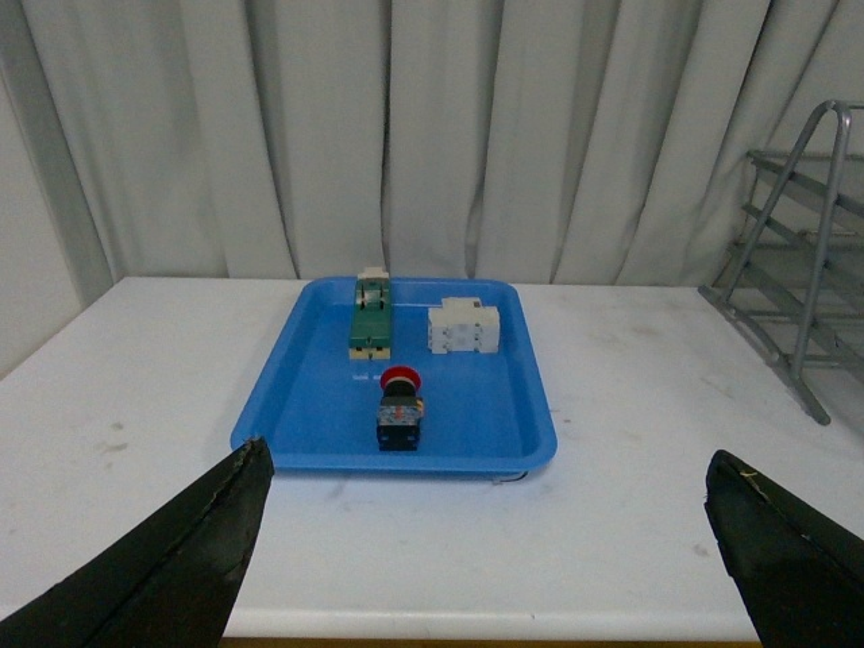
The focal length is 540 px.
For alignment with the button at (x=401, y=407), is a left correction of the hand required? Yes.
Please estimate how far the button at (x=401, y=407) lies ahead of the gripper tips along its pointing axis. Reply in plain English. Along where the gripper points, the separation between its tips and the button at (x=401, y=407) is 29.1 cm.
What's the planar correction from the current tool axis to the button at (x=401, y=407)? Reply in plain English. To line the gripper up with the button at (x=401, y=407) in its own frame, it should move 3.4 cm to the left and 21.8 cm down.
